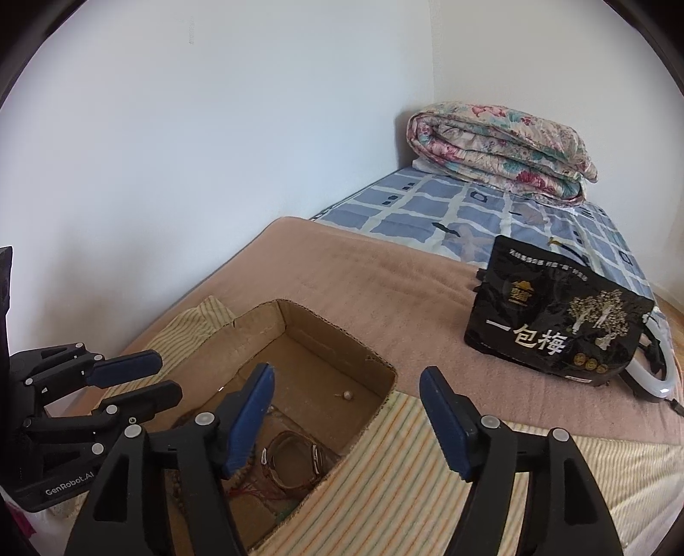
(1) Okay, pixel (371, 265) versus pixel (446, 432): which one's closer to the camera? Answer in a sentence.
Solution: Measured from the camera, the closer of pixel (371, 265) and pixel (446, 432) is pixel (446, 432).
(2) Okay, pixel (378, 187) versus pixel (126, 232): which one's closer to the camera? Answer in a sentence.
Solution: Measured from the camera, the closer of pixel (378, 187) and pixel (126, 232) is pixel (126, 232).
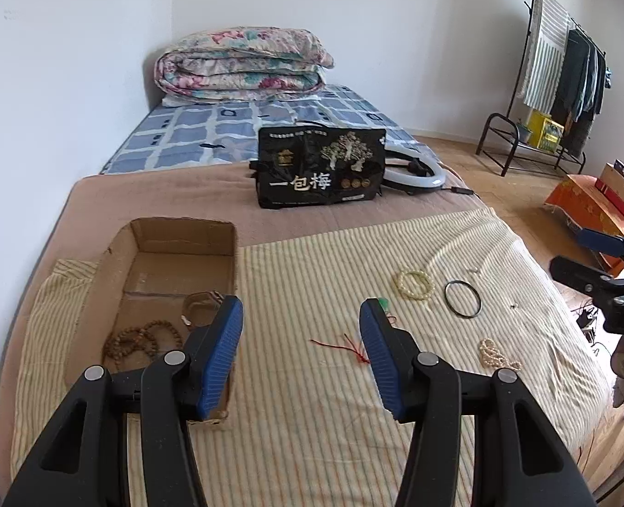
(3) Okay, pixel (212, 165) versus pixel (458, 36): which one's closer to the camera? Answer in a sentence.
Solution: Measured from the camera, the closer of pixel (212, 165) and pixel (458, 36) is pixel (212, 165).
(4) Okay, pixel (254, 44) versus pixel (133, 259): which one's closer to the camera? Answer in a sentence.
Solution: Measured from the camera, the closer of pixel (254, 44) and pixel (133, 259) is pixel (133, 259).
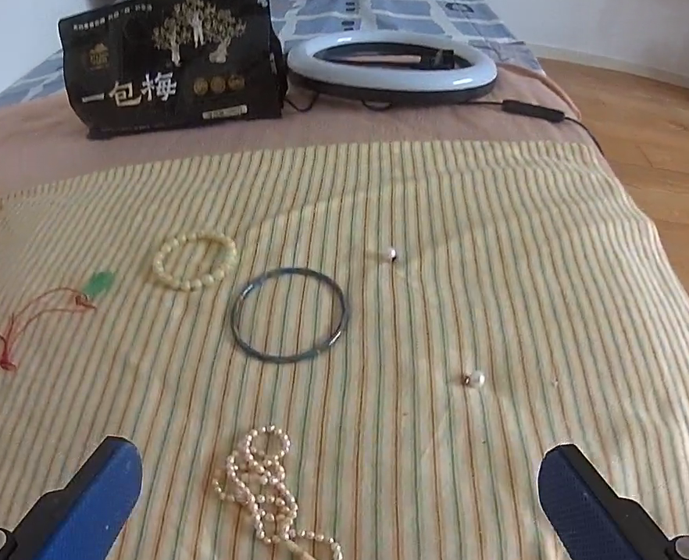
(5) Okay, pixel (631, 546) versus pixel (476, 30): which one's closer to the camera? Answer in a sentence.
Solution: Measured from the camera, the closer of pixel (631, 546) and pixel (476, 30) is pixel (631, 546).
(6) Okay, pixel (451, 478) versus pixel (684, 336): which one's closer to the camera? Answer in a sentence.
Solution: Measured from the camera, the closer of pixel (451, 478) and pixel (684, 336) is pixel (451, 478).
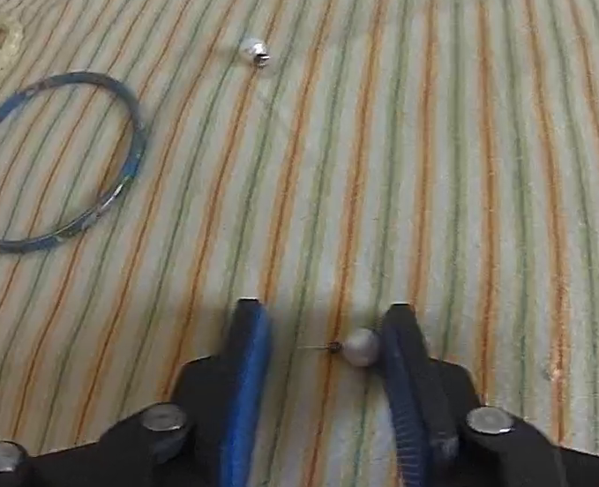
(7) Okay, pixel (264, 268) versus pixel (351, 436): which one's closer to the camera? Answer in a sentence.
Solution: Measured from the camera, the closer of pixel (264, 268) and pixel (351, 436) is pixel (351, 436).
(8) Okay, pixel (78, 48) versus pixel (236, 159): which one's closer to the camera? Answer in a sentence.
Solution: Measured from the camera, the closer of pixel (78, 48) and pixel (236, 159) is pixel (236, 159).
